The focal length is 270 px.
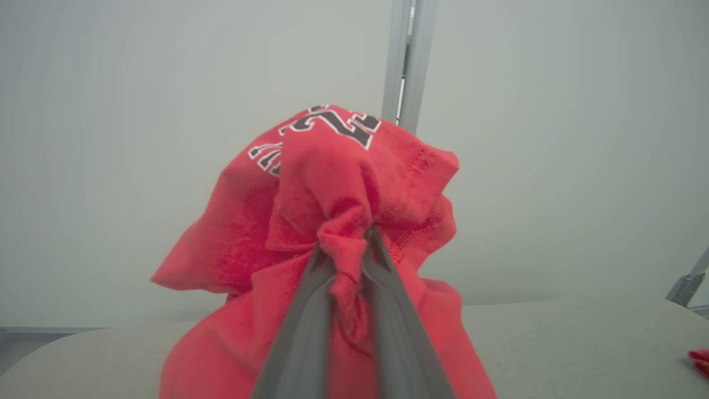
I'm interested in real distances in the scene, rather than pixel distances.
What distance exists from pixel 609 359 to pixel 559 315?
0.089 m

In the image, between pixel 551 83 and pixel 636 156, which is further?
pixel 636 156

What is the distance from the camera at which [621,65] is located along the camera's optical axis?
53.0cm

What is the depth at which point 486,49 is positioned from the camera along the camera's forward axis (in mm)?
501

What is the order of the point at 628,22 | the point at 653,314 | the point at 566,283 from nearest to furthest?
the point at 653,314 → the point at 628,22 → the point at 566,283

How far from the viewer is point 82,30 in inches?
15.96

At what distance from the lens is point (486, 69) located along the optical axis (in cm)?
51.5

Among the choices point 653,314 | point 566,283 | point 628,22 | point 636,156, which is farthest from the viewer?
point 566,283

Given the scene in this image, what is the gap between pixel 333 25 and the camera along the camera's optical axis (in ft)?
1.482

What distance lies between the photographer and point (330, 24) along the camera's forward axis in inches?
17.74

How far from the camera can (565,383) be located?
0.313 meters

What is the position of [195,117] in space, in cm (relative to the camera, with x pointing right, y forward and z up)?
(-27.7, 48.1, 13.7)

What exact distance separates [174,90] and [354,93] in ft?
1.009

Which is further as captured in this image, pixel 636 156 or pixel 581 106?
pixel 636 156

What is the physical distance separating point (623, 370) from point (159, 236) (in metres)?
0.794

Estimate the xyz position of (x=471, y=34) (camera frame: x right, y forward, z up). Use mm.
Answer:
(213, 489, 289)

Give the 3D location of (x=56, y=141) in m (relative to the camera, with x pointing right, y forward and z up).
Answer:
(-0.525, 0.463, 0.095)

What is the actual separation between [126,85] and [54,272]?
1.497ft

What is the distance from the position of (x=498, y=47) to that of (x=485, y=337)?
494 mm

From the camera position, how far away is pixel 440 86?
0.520m

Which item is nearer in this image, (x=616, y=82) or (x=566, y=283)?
(x=616, y=82)

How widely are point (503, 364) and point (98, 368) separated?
0.471 metres

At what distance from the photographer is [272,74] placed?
46.9cm
